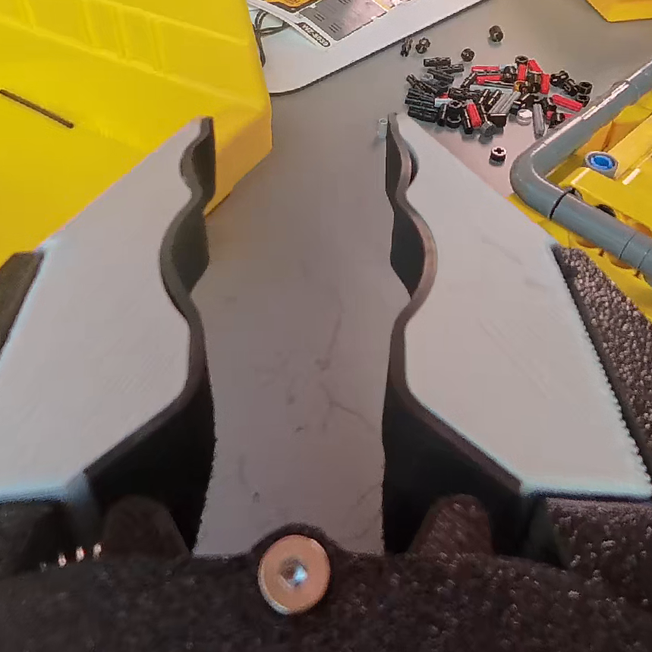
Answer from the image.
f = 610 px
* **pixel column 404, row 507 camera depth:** 0.201 m
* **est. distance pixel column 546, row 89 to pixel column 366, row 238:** 0.153 m
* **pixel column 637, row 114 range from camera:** 0.160 m
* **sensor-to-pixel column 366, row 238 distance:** 0.269 m
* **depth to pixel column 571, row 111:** 0.314 m
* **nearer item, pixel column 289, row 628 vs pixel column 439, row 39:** pixel column 289, row 628
